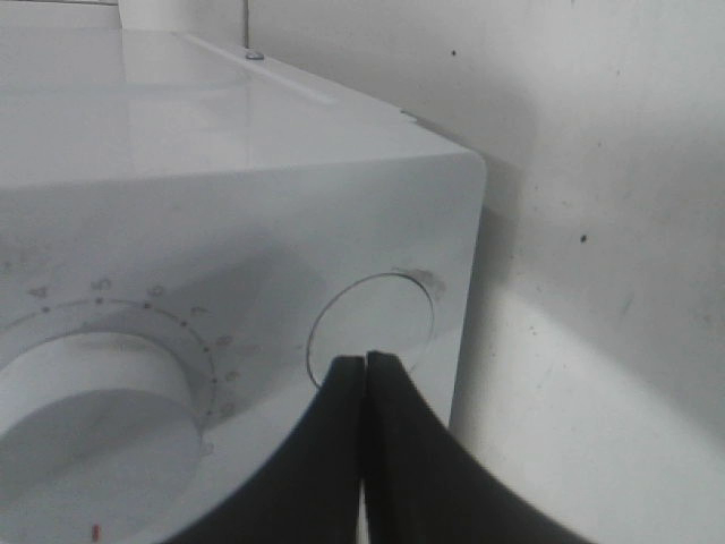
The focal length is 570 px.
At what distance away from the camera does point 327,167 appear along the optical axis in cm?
11.8

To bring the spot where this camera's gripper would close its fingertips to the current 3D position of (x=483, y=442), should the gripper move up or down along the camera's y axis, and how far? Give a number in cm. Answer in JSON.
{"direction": "down", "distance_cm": 3.1}

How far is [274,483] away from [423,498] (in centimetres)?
1.9

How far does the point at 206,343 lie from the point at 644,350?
0.095 m

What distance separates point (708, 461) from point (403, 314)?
7.0cm

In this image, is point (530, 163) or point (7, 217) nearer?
point (7, 217)

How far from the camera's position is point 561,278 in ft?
0.475

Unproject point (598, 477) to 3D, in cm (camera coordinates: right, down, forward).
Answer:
(5.9, 5.7, 14.2)

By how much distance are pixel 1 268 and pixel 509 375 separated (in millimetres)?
131

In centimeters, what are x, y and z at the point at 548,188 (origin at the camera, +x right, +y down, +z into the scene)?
(4.8, -1.6, 14.5)

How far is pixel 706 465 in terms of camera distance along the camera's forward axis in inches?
4.56

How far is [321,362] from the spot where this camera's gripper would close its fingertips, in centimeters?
1.9

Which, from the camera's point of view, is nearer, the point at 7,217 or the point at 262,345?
the point at 7,217

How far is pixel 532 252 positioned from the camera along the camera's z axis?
0.153 m

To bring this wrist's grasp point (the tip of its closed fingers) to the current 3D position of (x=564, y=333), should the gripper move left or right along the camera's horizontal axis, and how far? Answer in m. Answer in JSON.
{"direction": "right", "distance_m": 0.052}

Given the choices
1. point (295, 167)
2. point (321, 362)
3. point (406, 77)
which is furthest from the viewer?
point (406, 77)

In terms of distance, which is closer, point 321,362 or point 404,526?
point 404,526

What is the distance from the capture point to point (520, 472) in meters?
0.170

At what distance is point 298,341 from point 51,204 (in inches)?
2.30

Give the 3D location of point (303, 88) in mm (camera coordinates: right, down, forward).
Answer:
(-21, -56, 197)

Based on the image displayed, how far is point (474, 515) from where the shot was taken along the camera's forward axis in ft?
0.210

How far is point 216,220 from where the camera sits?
0.110m

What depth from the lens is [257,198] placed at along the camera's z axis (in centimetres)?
11.3

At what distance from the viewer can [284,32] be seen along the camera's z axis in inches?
11.61

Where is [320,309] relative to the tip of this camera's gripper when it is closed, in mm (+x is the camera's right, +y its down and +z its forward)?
(-10, -18, 9)

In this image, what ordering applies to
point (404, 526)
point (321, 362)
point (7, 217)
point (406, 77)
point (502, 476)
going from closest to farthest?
point (404, 526)
point (7, 217)
point (321, 362)
point (502, 476)
point (406, 77)

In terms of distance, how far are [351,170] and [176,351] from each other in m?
0.052
